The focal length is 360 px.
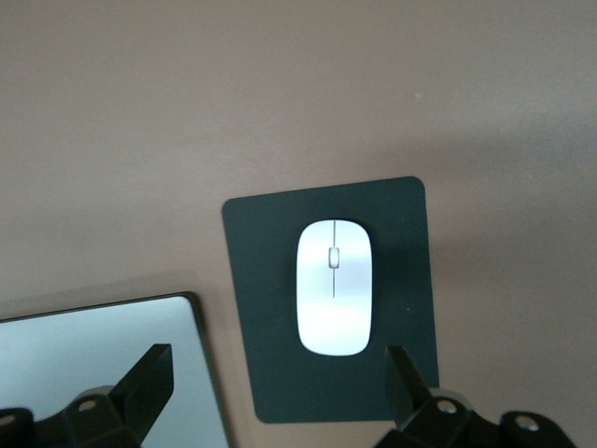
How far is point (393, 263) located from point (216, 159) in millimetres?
166

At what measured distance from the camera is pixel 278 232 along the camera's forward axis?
0.30 metres

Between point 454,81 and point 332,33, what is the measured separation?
97mm

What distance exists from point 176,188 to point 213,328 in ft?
0.41

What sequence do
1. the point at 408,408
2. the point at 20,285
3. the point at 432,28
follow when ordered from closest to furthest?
the point at 408,408
the point at 432,28
the point at 20,285

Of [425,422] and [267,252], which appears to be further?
[267,252]

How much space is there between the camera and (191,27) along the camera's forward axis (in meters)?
0.28

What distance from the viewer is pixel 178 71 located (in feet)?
0.94

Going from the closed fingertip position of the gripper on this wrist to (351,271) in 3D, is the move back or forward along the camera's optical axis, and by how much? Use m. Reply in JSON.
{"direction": "forward", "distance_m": 0.118}

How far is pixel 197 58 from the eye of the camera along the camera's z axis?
0.28m

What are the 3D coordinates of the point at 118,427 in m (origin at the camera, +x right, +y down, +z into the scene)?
(-0.045, 0.049, 0.089)

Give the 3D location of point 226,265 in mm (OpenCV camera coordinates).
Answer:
(-64, 32, 310)

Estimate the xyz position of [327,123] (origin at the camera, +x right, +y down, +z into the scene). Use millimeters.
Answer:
(20, -80, 279)

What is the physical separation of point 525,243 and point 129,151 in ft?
1.07

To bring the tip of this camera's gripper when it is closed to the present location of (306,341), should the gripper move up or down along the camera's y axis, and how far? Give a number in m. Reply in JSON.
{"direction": "down", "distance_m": 0.030}

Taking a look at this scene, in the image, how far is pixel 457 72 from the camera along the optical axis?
261mm

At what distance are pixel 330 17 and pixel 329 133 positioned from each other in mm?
84

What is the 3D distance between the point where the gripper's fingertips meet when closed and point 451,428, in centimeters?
8.6

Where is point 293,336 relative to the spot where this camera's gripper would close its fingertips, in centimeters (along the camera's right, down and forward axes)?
(0.3, 3.1, 14.8)

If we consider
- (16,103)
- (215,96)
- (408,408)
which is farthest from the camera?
(16,103)

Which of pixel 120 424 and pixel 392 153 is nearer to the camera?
pixel 120 424

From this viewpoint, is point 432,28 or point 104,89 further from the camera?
point 104,89

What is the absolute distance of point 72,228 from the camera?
0.32 m

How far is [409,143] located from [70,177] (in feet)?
0.94

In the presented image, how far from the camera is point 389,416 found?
0.31m

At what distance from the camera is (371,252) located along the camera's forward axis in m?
0.29

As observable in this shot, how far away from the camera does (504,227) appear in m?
0.28
